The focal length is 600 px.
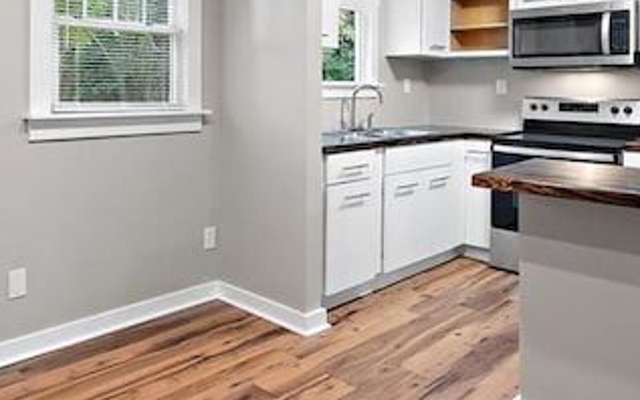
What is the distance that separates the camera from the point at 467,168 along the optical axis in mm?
4611

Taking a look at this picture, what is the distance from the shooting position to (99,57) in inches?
114

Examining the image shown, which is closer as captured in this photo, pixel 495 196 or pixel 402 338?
pixel 402 338

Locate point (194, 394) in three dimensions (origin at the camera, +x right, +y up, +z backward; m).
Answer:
(-0.53, -0.80, -2.54)

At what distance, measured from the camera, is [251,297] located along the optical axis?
11.4 ft

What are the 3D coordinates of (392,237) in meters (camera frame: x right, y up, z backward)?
(0.43, -0.22, -3.98)

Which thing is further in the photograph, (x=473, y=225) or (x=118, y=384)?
(x=473, y=225)

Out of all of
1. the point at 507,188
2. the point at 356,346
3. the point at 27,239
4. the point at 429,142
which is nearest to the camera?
the point at 507,188

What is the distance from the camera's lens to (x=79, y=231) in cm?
287

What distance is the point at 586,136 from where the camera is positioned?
4586 millimetres

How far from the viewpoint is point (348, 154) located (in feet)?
11.4

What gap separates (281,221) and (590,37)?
8.01 feet

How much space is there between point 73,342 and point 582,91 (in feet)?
12.7

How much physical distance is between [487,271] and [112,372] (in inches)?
108

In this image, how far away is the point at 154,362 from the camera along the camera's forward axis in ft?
9.12

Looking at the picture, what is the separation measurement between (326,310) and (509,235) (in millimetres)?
1608

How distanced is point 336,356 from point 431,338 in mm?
562

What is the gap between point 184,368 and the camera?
9.02 ft

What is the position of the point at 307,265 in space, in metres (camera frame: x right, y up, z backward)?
(-0.08, -0.33, -3.22)

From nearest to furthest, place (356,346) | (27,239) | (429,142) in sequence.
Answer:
1. (27,239)
2. (356,346)
3. (429,142)

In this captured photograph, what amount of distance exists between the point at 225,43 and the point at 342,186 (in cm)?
108

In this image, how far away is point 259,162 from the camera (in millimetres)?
3353

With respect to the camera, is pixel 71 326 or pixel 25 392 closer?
pixel 25 392
